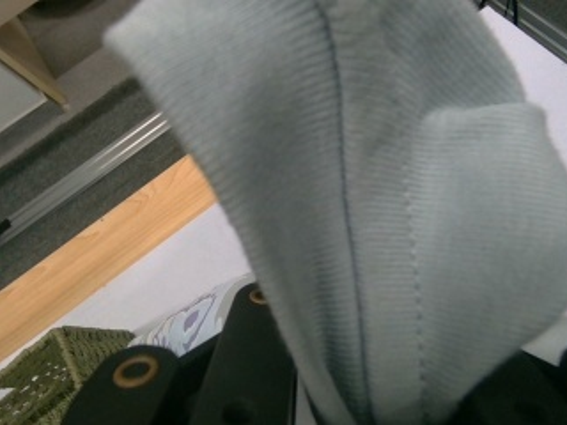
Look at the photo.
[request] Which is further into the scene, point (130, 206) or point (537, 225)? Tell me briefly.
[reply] Point (130, 206) lies farther out.
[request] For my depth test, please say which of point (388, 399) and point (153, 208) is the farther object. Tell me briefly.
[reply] I'd go with point (153, 208).
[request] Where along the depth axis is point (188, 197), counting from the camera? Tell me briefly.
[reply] Around 50.4cm.
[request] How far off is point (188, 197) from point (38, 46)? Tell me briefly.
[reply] 142.0cm or so.
